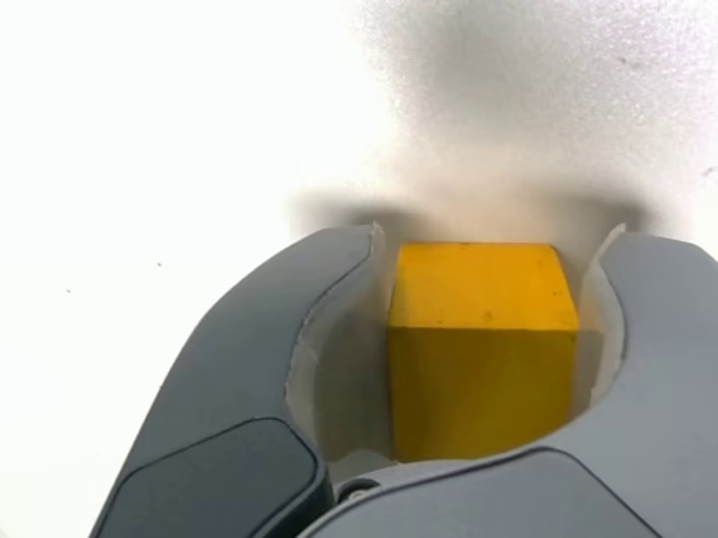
Operator: Which sits closer to the camera, the spot at (164, 478) or the spot at (550, 56), in this frame?
1) the spot at (550, 56)
2) the spot at (164, 478)
Robot: 2
Operator: Depth estimate for the spot at (21, 221), please.
1) 17.1 cm
2) 9.8 cm
Robot: 1
Operator: Estimate how far from the lens the spot at (693, 38) is.
1) 65.4 cm
2) 37.2 cm
3) 21.1 cm
4) 12.0 cm
Robot: 4
